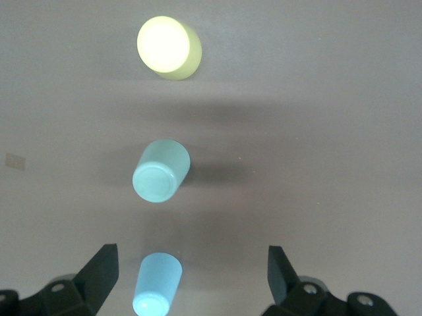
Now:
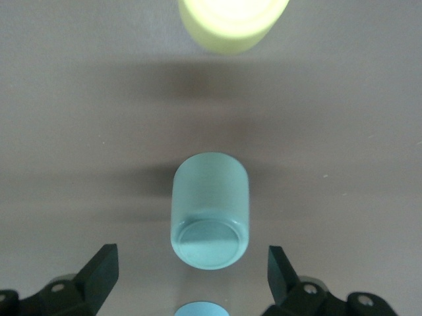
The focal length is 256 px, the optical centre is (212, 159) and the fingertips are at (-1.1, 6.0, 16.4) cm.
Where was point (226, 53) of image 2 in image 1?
[173, 79]
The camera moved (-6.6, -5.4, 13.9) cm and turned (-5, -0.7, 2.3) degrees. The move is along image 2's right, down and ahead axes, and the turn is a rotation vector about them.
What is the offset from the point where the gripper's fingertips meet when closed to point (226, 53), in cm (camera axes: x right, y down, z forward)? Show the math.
Same point in image 1: (173, 79)
Lens distortion: small
With the camera's turn undone = (173, 79) rotated by (5, 0.7, -2.3) degrees = (171, 56)
Disparity in x = 171 - 226 = -55 px
Pixels from centre = 171 - 212 = -41 px
Depth = (focal length * move right - pixels from centre * move ahead) / disparity = (256 * (-6.6) - (-41) * 13.9) / (-55) = (-1689.6 - (-569.9)) / (-55) = -1119.7 / (-55) = 20.4 cm
Right of the camera = (x - centre x) * depth / focal length = (226 - 212) * 20.4 / 256 = 1.1 cm
Down from the camera = (y - centre y) * depth / focal length = (53 - 159) * 20.4 / 256 = -8.4 cm
Offset = (right, down, depth) - fingertips = (1.1, -8.4, 20.4) - (-1.1, 6.0, 16.4) = (2.2, -14.4, 4.0) cm
If I closed now, would that point be between the fingertips? no
